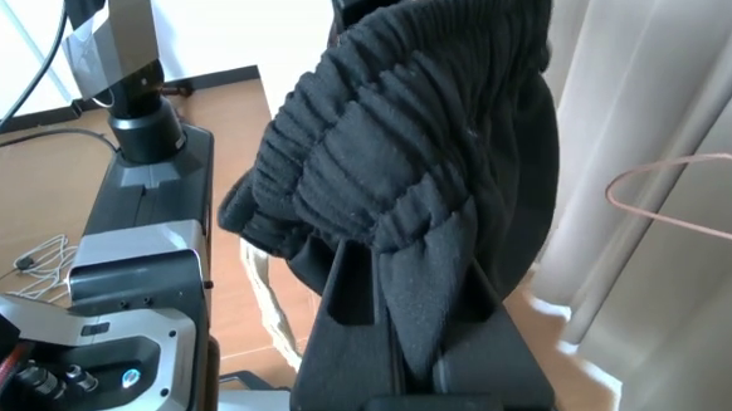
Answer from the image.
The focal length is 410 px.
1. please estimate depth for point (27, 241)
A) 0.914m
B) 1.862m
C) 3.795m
B
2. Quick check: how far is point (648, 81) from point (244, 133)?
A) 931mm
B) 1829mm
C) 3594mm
B
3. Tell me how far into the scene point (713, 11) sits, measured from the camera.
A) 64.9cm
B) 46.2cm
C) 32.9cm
A
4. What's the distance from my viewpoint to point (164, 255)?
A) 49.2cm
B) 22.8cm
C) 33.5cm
A
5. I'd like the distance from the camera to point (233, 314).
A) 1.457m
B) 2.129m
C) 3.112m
A
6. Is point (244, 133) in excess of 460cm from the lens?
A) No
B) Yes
A
